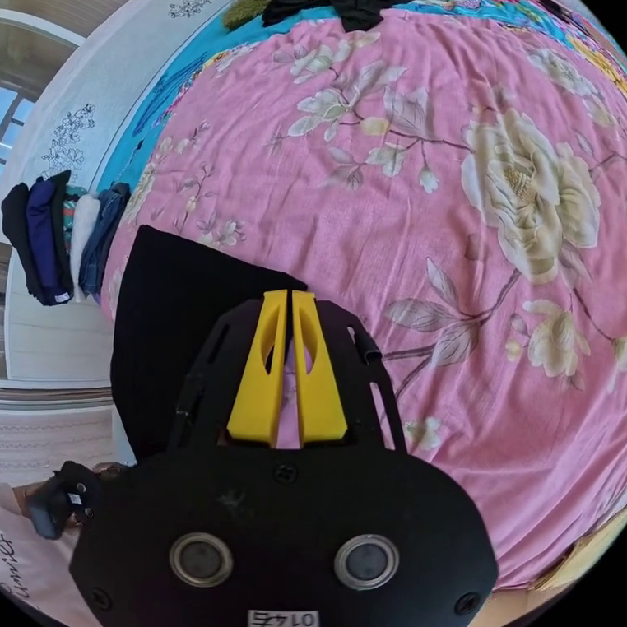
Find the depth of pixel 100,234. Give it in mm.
396 millimetres

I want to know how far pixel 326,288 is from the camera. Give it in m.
0.201 metres

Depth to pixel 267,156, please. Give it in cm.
23.8 centimetres

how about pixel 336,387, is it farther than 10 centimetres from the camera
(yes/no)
No

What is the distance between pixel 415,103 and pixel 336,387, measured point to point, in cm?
28.9 centimetres

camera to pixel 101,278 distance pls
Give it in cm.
43.5 centimetres

